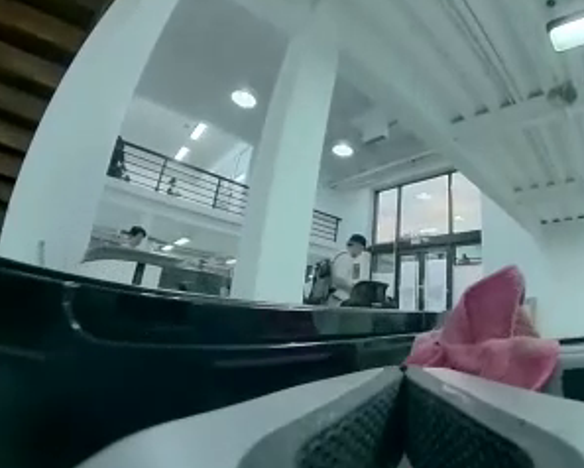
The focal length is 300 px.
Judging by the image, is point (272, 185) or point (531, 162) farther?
point (531, 162)

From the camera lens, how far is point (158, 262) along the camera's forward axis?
140.7cm

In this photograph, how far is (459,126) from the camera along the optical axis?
7.541 ft

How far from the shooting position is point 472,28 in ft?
4.551

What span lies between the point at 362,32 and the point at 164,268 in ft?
5.805

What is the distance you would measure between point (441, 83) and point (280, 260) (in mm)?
1894

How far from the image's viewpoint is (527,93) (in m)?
1.696

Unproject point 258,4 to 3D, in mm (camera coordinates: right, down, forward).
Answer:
(-264, -1227, 1436)

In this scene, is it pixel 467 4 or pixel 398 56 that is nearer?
pixel 467 4

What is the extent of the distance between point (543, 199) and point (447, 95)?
2.472 meters

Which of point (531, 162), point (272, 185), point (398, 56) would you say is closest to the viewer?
point (272, 185)

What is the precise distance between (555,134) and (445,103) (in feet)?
4.100

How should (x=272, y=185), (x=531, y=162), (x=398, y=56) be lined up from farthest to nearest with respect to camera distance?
(x=531, y=162)
(x=398, y=56)
(x=272, y=185)

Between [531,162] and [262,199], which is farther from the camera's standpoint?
[531,162]

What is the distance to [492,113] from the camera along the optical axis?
2019 millimetres

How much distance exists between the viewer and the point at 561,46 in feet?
3.080

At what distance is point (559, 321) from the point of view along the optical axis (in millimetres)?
3727

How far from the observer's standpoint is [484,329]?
0.141 metres

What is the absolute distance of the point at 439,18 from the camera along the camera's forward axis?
1.424 m

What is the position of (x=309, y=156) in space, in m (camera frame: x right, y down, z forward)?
(0.071, -0.352, 1.345)

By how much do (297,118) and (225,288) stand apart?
88.7 cm

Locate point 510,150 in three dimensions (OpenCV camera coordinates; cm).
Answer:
(227.9, -92.2, 251.5)

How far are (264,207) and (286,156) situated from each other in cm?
23.9
